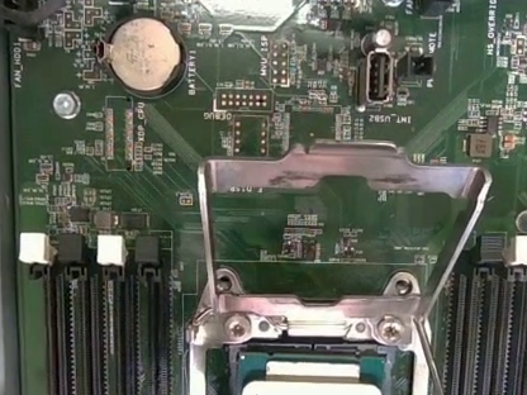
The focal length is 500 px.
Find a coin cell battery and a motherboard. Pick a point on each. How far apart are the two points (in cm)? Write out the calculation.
Coin cell battery: pixel (143, 56), depth ~ 14.1 cm
Motherboard: pixel (298, 113), depth ~ 15.1 cm
Difference across the image ~ 4.6 cm
Depth difference = 15.1 - 14.1 = 1.0 cm
Distance = sqrt(difference across the image**2 + depth difference**2) = sqrt(4.6**2 + 1.0**2) = 4.7 cm
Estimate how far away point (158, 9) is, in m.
0.145
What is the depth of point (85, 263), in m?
0.141
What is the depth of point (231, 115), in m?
0.150
